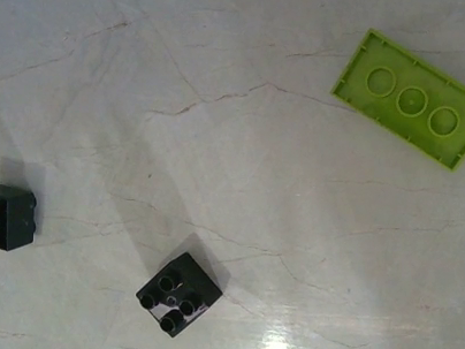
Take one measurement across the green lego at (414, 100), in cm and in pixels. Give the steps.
Actual size ≈ 3.1 cm
Edge pixels: (394, 132), (435, 68)
Size in the image = sqrt((435 - 394)^2 + (132 - 68)^2) = 76 px
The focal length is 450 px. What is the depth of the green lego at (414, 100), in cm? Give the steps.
Depth = focal length * actual size / size in the image = 450 * 3.1 / 76 = 18.4 cm
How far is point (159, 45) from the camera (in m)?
0.229
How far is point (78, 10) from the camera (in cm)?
23.6
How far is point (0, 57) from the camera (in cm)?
25.5
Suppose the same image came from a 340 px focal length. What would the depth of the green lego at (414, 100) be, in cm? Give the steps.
Depth = focal length * actual size / size in the image = 340 * 3.1 / 76 = 13.9 cm
